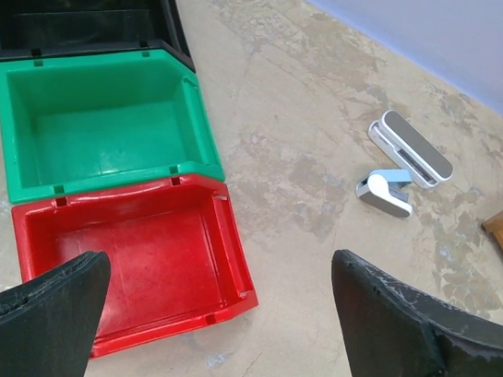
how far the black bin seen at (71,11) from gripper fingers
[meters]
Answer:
0.40
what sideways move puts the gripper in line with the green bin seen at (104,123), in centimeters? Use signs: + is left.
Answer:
13
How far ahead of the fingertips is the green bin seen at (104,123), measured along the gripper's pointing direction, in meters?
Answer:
0.24
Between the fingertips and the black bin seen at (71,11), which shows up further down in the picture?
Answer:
the fingertips
